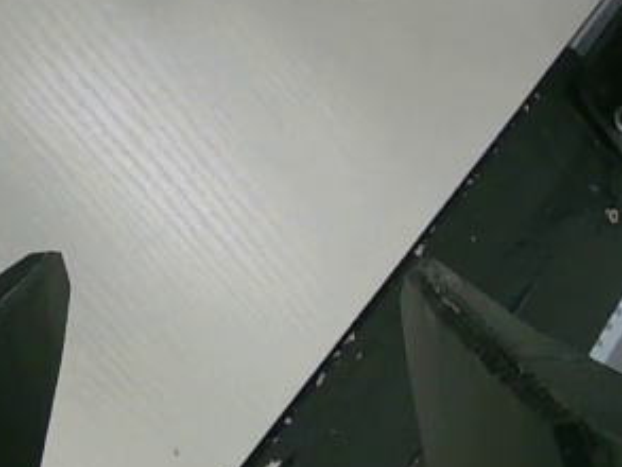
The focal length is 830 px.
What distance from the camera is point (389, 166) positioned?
38.6 cm

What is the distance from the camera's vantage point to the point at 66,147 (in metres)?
0.30

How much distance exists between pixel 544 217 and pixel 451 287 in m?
0.32

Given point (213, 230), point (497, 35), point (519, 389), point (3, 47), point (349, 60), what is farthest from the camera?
point (497, 35)

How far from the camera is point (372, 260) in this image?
380 millimetres

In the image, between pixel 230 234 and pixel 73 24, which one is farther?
pixel 230 234

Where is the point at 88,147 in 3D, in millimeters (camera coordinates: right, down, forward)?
(-85, -33, 309)

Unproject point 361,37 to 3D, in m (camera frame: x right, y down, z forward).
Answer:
(0.023, -0.090, 0.379)

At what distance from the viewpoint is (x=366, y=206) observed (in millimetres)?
379

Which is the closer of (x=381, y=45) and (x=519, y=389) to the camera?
(x=519, y=389)

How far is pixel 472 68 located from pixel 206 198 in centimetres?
16.0

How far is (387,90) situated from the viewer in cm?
38.6

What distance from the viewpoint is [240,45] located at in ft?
1.13

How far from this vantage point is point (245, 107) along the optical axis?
0.34 m

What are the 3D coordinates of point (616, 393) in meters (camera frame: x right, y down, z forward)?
(0.032, 0.017, 0.091)

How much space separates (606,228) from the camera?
0.46 metres

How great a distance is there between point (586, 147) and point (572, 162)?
0.01 m

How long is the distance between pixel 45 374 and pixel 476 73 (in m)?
0.33

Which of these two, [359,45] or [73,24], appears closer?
[73,24]

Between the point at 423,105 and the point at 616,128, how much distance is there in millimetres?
123

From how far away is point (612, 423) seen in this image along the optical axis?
81mm

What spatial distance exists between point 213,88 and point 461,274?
152mm

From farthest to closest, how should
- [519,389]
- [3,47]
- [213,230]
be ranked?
[213,230]
[3,47]
[519,389]
